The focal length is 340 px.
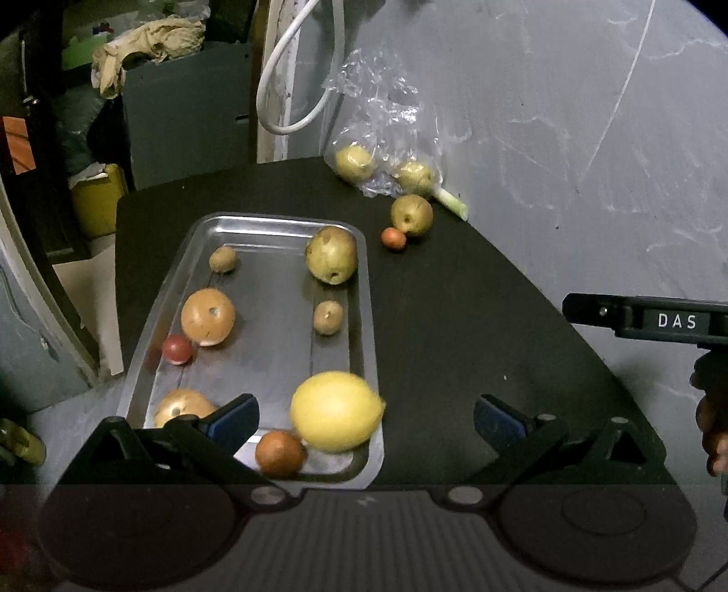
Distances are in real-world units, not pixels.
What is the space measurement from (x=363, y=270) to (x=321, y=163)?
281mm

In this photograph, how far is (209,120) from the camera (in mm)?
888

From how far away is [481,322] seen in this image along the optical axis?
1.165 ft

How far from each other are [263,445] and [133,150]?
109.0 centimetres

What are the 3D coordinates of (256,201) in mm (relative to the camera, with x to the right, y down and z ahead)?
(-150, -153, 421)

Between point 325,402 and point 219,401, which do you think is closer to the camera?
point 325,402

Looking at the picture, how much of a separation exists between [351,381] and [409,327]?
12.7 cm

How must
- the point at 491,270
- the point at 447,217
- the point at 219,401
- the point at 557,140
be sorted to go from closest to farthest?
the point at 219,401, the point at 557,140, the point at 491,270, the point at 447,217

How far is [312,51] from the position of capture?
1.872 ft

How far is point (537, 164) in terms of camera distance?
1.177 feet

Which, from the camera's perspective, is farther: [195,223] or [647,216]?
[195,223]

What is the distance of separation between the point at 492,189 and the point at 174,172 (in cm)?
103.4

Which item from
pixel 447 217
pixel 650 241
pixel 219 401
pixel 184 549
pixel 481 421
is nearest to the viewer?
pixel 184 549

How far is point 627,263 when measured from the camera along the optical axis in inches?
11.84

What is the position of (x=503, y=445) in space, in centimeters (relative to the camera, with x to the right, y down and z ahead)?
(5.1, 4.8, 11.2)

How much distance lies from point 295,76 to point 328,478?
0.776 metres

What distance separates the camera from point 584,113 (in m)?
0.275

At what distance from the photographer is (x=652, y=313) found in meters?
0.119

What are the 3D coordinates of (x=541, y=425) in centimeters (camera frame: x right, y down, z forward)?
(5.5, 3.5, 9.2)

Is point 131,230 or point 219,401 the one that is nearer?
point 219,401

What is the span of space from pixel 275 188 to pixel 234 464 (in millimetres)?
448

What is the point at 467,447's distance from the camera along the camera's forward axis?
10.17 inches

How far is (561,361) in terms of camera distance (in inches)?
13.42
